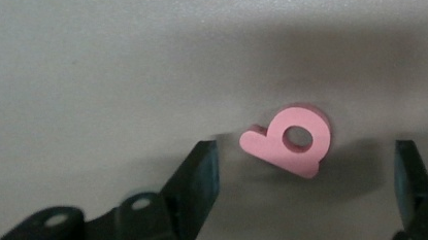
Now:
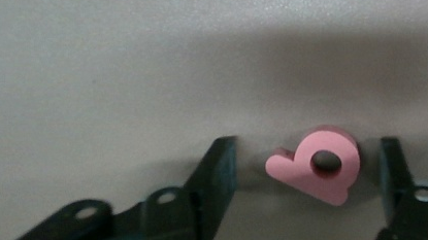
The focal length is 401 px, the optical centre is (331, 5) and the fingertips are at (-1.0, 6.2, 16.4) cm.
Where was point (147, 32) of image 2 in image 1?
[136, 27]
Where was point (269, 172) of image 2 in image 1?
[243, 146]
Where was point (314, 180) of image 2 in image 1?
[285, 154]
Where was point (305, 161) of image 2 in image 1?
[278, 135]
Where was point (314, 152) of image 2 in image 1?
[286, 128]
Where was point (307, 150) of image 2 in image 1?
[280, 126]
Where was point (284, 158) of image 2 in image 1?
[257, 133]
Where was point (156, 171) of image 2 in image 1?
[142, 167]
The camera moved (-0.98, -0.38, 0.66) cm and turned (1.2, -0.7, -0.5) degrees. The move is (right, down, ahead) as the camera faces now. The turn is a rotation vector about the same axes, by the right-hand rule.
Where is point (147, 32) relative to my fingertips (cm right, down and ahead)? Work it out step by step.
Same point in image 1: (136, 27)
Lens distortion: small
Corrected for the turn = (136, 27) rotated by (-1.2, 0.7, 0.5) degrees = (142, 34)
Disparity in x = 142 - 147 = -5 px, too small to triangulate
Depth ≈ 15.8 cm
Right of the camera = (x - centre x) × depth / focal length = (147 - 331) × 15.8 / 401 = -7.2 cm
Down from the camera = (y - centre y) × depth / focal length = (32 - 5) × 15.8 / 401 = 1.1 cm
From the fingertips = (right, down, depth) - fingertips = (-7.2, 1.1, 15.8) - (-1.0, 6.2, 16.4) = (-6.2, -5.1, -0.6) cm
Between the fingers? no
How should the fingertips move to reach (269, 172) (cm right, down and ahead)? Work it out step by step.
Same point in image 1: (243, 146)
Lens distortion: small
Corrected for the turn = (243, 146) rotated by (-1.2, 0.7, 0.5) degrees = (246, 154)
Disparity in x = 246 - 269 = -23 px
Pixels from centre = 246 - 331 = -85 px
Depth = (focal length × move right - pixels from centre × move ahead) / disparity = (401 × (-0.98) - (-85) × 0.66) / (-23) = (-392.98 - (-56.1)) / (-23) = -336.88 / (-23) = 14.6 cm
Right of the camera = (x - centre x) × depth / focal length = (269 - 331) × 14.6 / 401 = -2.3 cm
Down from the camera = (y - centre y) × depth / focal length = (172 - 5) × 14.6 / 401 = 6.1 cm
From the fingertips = (right, down, depth) - fingertips = (-2.3, 6.1, 14.6) - (-1.0, 6.2, 16.4) = (-1.3, -0.1, -1.8) cm
Between the fingers? yes
